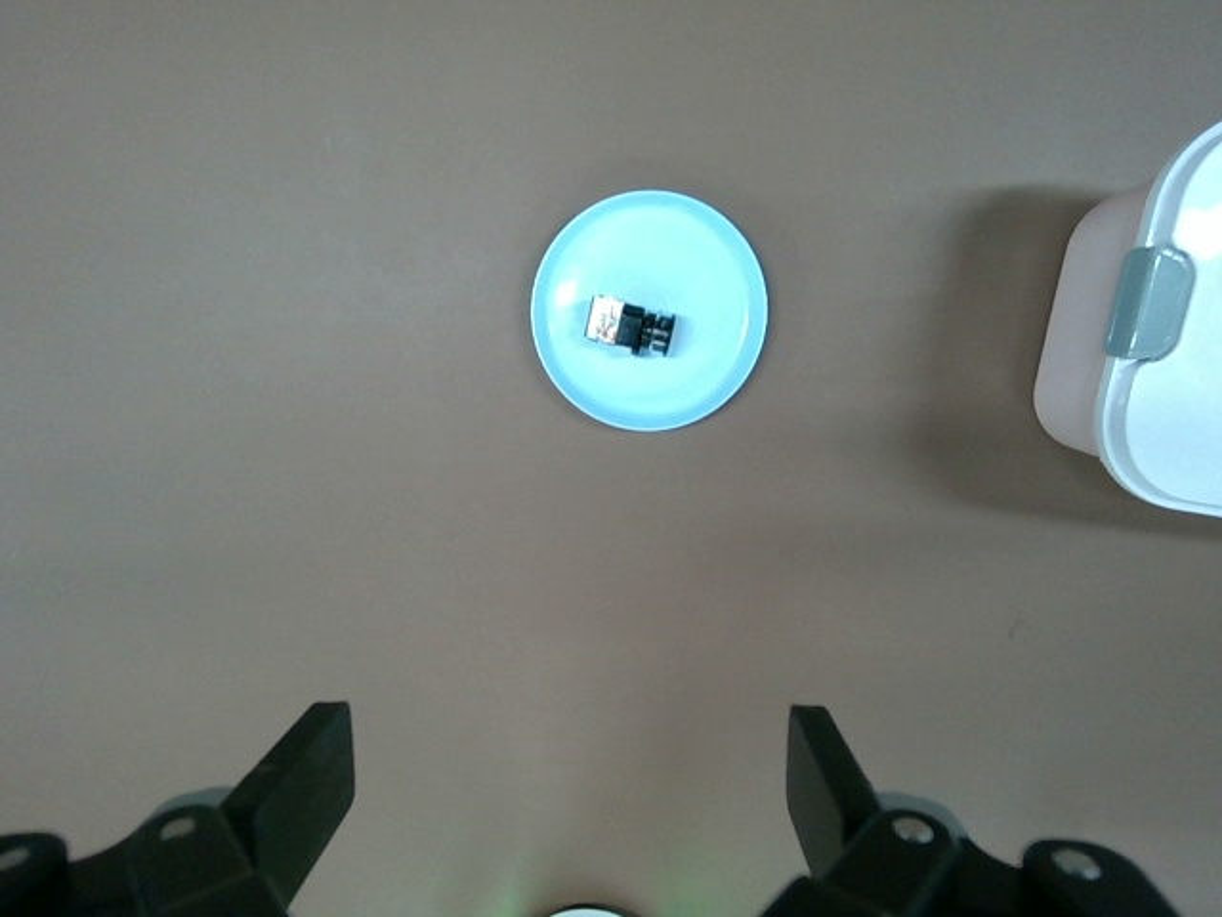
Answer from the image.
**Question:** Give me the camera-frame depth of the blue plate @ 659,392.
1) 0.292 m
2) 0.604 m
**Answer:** 2)

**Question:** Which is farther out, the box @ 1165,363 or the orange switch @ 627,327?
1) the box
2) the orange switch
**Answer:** 2)

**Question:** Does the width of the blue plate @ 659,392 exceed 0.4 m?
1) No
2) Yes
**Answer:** 1)

